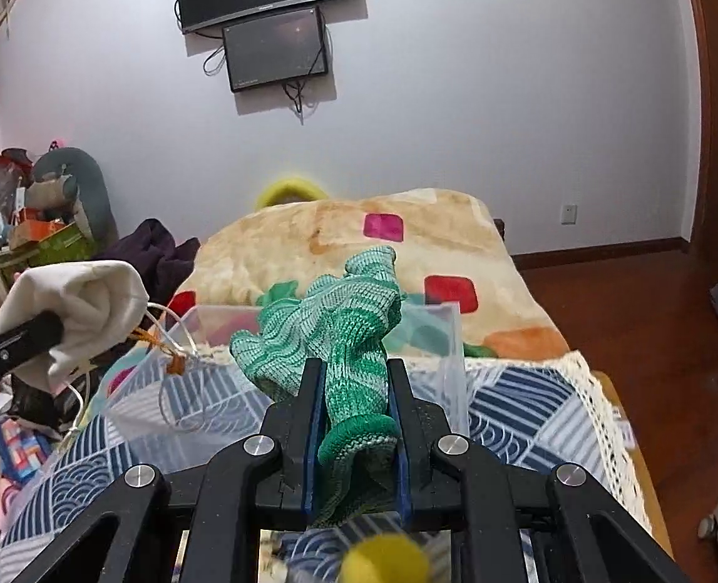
[INFO] range to the green knitted glove at [342, 327]: 5.1 inches.
[INFO] closest to lens, the spot at [283, 433] or the yellow pompom at [386, 568]: The spot at [283, 433].
[INFO] the blue patterned bedspread at [524, 415] to the yellow pompom at [386, 568] straight line: 6.6 inches.
[INFO] camera-to-spot at [682, 281] distance: 56.1 inches.
[INFO] less depth (the blue patterned bedspread at [524, 415] vs the spot at [444, 209]): The blue patterned bedspread at [524, 415].
